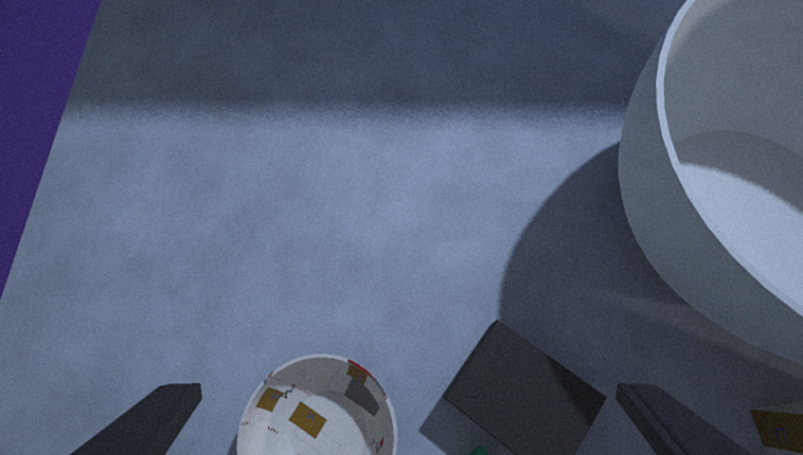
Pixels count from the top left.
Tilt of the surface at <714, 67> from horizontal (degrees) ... 64 degrees
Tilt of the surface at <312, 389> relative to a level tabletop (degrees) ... 33 degrees
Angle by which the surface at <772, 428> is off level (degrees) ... 90 degrees
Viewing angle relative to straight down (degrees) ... 19 degrees
